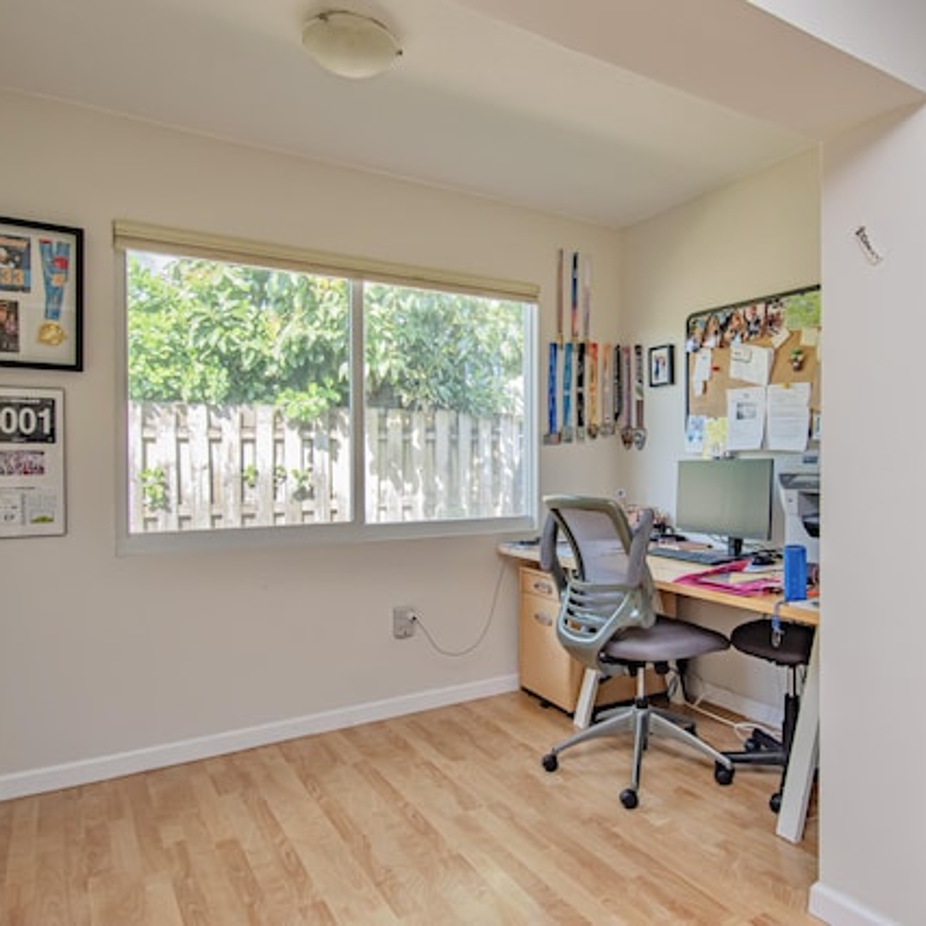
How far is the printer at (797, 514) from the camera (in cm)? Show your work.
Edge pixels: (809, 451), (809, 563)
Actual span ≈ 39.8 cm
Apparent span = 563 − 451 = 112 px
Focal length ≈ 710 px
Depth = focal length × actual span / apparent span = 710 × 39.8 / 112 = 252.3 cm
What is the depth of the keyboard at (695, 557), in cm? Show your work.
Edge pixels: (650, 555), (738, 557)
Actual span ≈ 35.4 cm
Apparent span = √((738 − 650)² + (557 − 555)²) = 88 px
Depth = focal length × actual span / apparent span = 710 × 35.4 / 88 = 285.6 cm
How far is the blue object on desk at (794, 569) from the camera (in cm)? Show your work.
Edge pixels: (795, 544), (795, 602)
Actual span ≈ 17.6 cm
Apparent span = 602 − 544 = 58 px
Depth = focal length × actual span / apparent span = 710 × 17.6 / 58 = 215.4 cm
